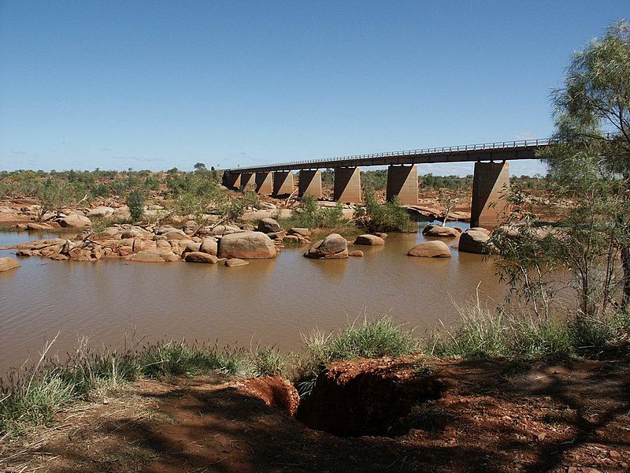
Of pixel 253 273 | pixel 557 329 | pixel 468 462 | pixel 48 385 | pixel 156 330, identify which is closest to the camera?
pixel 468 462

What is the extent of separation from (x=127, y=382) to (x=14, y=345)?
6.65 meters

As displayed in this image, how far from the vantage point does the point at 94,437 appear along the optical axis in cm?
358

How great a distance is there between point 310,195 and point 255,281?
55.6ft

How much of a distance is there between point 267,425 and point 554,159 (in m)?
7.91

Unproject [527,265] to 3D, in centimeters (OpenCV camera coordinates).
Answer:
(388, 53, 838)

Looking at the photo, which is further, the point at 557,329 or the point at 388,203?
the point at 388,203

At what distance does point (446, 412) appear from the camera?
425 cm

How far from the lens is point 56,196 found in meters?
37.1

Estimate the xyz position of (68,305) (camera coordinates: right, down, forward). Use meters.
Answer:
(-6.99, 1.95, 12.96)

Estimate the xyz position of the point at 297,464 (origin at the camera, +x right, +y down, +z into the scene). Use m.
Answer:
(-0.13, 1.73, 3.48)

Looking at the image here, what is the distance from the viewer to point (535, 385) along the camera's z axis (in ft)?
14.8

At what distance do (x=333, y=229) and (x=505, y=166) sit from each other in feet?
43.0

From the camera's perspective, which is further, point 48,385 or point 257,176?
point 257,176

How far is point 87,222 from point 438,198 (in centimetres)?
4058

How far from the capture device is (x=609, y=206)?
7562 millimetres

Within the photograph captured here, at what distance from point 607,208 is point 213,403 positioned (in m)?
6.92

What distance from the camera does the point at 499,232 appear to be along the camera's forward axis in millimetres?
8531

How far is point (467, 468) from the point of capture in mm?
3260

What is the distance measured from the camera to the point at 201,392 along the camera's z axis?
496 centimetres

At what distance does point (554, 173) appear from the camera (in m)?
8.84

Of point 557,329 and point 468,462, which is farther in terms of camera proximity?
point 557,329

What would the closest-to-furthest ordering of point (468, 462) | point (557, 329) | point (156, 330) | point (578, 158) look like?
point (468, 462), point (557, 329), point (578, 158), point (156, 330)
